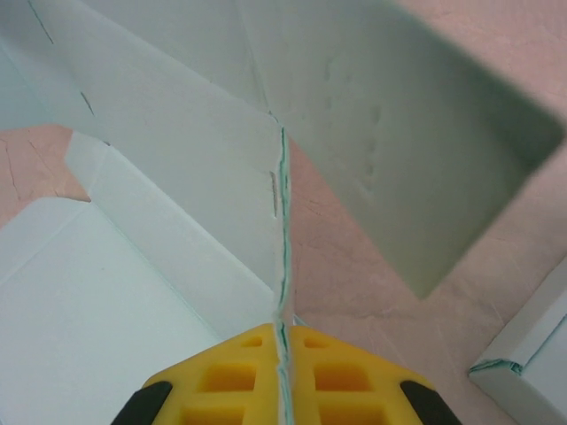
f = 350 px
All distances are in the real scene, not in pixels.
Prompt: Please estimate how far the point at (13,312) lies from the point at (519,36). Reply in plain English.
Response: ~16.7 inches

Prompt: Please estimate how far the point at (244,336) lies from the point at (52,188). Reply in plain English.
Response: ~8.9 inches

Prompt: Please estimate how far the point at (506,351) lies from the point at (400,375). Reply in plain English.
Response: ~4.7 inches

